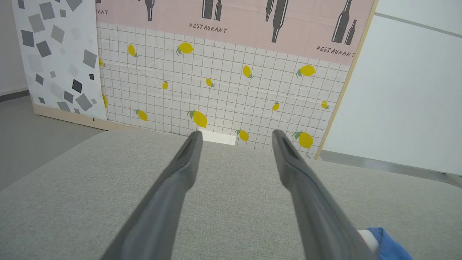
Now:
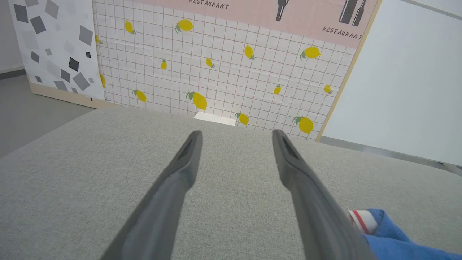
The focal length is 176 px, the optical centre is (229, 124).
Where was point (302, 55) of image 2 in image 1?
[298, 73]
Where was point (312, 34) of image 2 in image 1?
[306, 53]
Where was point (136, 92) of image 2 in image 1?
[138, 112]
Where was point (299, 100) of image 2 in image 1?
[298, 115]
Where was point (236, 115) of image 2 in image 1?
[237, 131]
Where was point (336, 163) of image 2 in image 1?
[336, 182]
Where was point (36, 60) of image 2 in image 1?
[41, 82]
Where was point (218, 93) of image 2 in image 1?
[218, 111]
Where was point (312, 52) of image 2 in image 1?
[307, 70]
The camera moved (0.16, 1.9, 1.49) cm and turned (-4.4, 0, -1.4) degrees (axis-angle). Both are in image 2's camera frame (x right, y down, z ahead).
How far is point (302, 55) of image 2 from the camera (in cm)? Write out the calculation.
In image 1: (298, 73)
Lens distortion: small
Corrected for the turn = (298, 73) rotated by (4.4, 0, 1.4) degrees = (301, 60)
Disparity in y = 60 - 55 = 5 px, too small to triangulate
Depth by eye: about 80.5 cm
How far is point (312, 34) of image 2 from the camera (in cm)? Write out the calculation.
In image 1: (306, 53)
Lens distortion: small
Corrected for the turn = (306, 53) rotated by (4.4, 0, 1.4) degrees = (311, 39)
Disparity in y = 39 - 34 = 5 px, too small to triangulate
Depth by eye: about 76.2 cm
